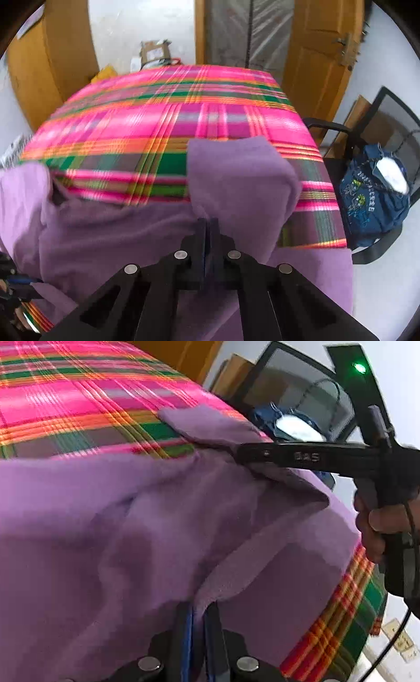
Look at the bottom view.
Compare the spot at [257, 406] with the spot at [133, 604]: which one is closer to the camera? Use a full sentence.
The nearer to the camera, of the spot at [257, 406] and the spot at [133, 604], is the spot at [133, 604].
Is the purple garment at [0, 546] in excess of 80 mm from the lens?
Yes
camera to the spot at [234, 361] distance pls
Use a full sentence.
Measured from the camera, the spot at [234, 361] is 1080 mm away.
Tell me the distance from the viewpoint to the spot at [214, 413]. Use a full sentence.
The spot at [214, 413] has a depth from the camera of 362 mm.
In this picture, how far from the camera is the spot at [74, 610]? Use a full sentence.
The spot at [74, 610] sits 120 mm from the camera.
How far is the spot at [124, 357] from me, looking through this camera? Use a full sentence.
From the lens, the spot at [124, 357] is about 468 mm away.
